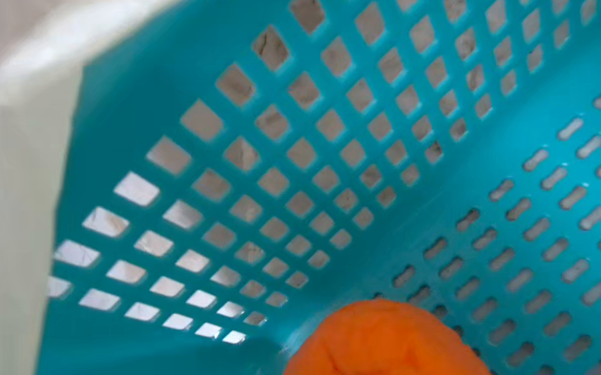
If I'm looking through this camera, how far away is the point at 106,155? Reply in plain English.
I'd say 9.4 cm.
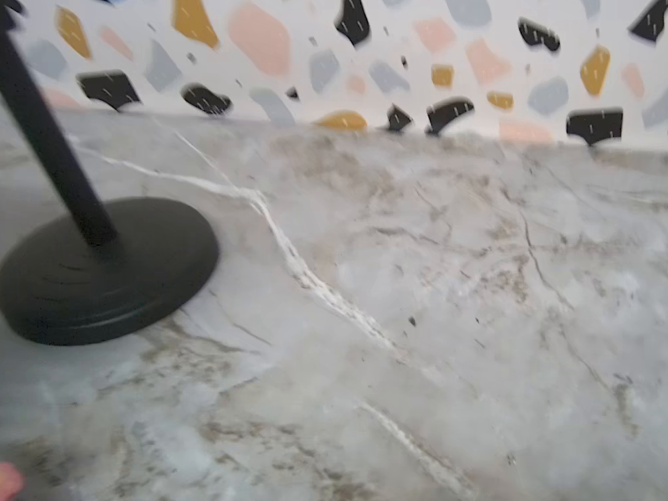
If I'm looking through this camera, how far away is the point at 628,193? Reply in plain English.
I'd say 32.4 cm.
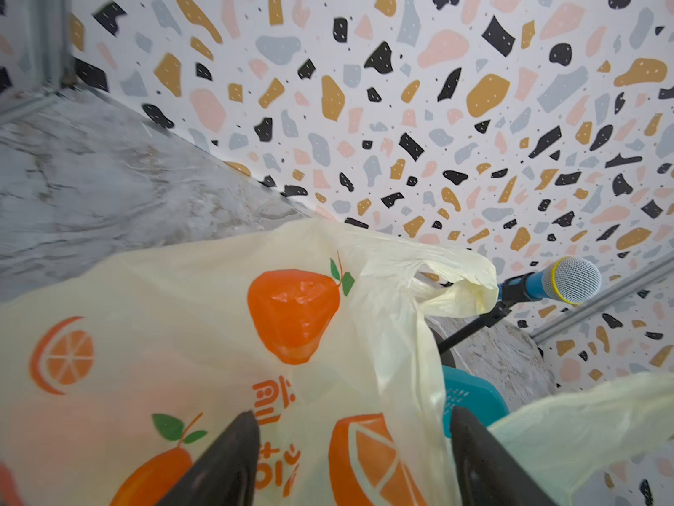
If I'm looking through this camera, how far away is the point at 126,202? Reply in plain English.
I'd say 37.8 cm.
